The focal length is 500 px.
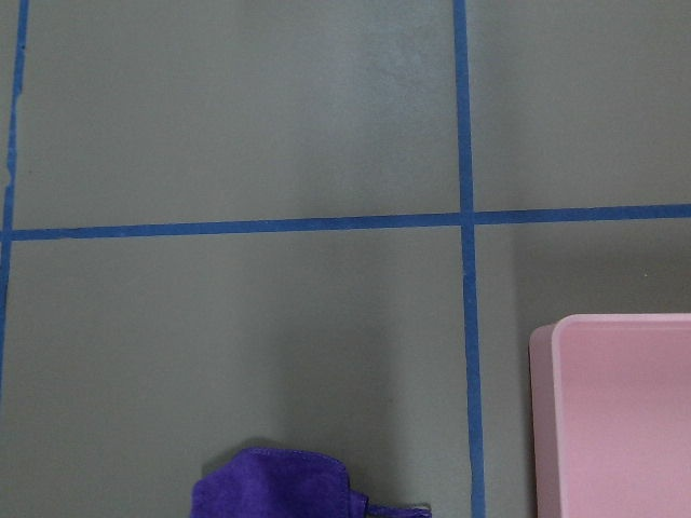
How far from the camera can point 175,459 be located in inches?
15.93

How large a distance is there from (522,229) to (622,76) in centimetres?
14.2

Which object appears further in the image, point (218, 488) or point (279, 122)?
point (279, 122)

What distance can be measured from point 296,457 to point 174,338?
0.456 ft

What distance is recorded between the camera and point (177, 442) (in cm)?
40.6

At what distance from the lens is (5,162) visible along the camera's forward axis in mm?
456

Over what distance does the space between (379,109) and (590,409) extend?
0.280m

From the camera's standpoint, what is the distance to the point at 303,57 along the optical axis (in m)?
0.424

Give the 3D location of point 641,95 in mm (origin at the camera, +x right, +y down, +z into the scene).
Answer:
(226, -124, 381)

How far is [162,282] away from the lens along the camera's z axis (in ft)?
1.383

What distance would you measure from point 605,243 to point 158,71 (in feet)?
1.307

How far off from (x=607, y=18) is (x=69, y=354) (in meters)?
0.520

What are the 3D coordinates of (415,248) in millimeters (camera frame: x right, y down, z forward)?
(54, -7, 394)

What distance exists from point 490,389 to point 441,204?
5.75 inches

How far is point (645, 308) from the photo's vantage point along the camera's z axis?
1.198ft

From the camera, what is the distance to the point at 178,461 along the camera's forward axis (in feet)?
1.326

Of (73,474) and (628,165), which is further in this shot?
(73,474)

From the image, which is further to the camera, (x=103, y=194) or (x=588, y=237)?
(x=103, y=194)

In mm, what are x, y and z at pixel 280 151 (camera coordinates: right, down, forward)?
(-56, -89, 418)

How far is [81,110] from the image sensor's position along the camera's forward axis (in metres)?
0.450

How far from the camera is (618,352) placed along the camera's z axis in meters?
0.362
